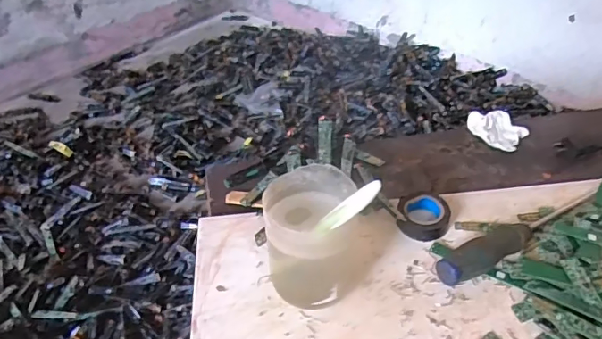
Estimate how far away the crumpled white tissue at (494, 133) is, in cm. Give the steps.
Opposite edges: (470, 111), (518, 144)
True span across the line of sight: about 7.3 cm
Apparent span = sqrt((518 - 470)^2 + (144 - 111)^2) = 58 px
Focal length: about 500 px
Distance = focal length * true span / apparent span = 500 * 7.3 / 58 = 62.9 cm
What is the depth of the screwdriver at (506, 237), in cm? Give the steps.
Opposite edges: (435, 249), (598, 189)
True span across the line of sight: about 16.6 cm
Apparent span = sqrt((598 - 435)^2 + (249 - 189)^2) = 174 px
Distance = focal length * true span / apparent span = 500 * 16.6 / 174 = 47.7 cm
